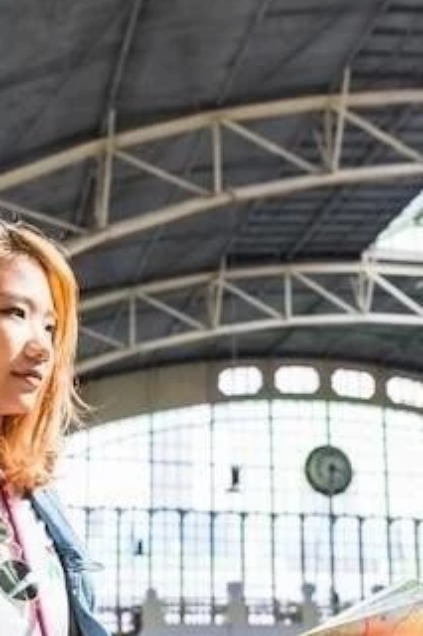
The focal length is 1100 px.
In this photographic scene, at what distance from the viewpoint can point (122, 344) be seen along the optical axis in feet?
61.5

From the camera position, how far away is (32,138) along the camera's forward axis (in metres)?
10.7

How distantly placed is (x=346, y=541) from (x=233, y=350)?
16.0 feet

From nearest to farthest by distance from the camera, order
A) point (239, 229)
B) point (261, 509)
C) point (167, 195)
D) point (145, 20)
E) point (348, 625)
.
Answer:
point (348, 625) < point (145, 20) < point (167, 195) < point (239, 229) < point (261, 509)

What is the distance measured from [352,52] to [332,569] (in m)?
14.4

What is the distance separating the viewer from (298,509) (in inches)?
932

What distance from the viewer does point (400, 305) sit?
21016 millimetres

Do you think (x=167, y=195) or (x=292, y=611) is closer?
(x=167, y=195)

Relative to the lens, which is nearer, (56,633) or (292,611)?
(56,633)

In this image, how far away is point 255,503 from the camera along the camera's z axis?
23532 mm

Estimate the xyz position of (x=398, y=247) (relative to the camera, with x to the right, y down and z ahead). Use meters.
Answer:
(2.95, -1.10, 17.66)

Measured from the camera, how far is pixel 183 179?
13.1 meters

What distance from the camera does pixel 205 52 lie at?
34.2ft

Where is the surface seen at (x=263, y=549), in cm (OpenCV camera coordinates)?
(112, 498, 2340)

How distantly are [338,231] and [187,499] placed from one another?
8.30 metres

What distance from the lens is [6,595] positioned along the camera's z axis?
107 cm

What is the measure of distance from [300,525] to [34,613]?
75.4ft

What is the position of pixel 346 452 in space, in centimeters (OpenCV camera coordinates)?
(301, 298, 2435)

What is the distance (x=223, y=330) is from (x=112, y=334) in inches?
165

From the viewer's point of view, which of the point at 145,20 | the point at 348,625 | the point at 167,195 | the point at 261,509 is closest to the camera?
the point at 348,625

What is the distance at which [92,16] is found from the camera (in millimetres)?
8838

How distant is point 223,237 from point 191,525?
28.5ft

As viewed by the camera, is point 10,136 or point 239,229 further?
point 239,229
